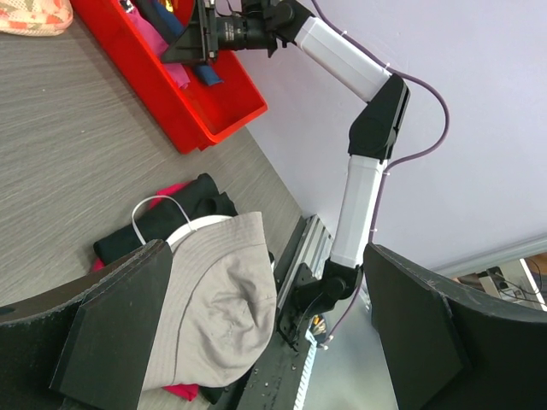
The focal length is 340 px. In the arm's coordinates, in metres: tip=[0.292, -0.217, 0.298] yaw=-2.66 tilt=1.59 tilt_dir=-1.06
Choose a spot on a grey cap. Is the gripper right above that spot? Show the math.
Grey cap: pixel (215, 326)
Going straight down, the gripper lands at: (18, 371)
Gap right in the picture: about 0.176 m
Gap up in the picture: about 0.082 m
Picture right, in the arm's axes = (cos(yaw), sin(yaw)) = (cos(-2.66), sin(-2.66)) = (-0.886, -0.463)
Picture up, in the arm's axes = (-sin(yaw), cos(yaw)) = (0.463, -0.886)
Move = gap right * picture right + gap up * picture up = 0.176 * (-0.886, -0.463) + 0.082 * (0.463, -0.886) = (-0.118, -0.154) m
Target = tip + move = (0.292, -0.217) + (-0.118, -0.154) = (0.174, -0.371) m
Distance to move = sqrt((-0.118)^2 + (-0.154)^2) = 0.194 m
Lined up (within 0.02 m)? 0.194 >= 0.02, so no
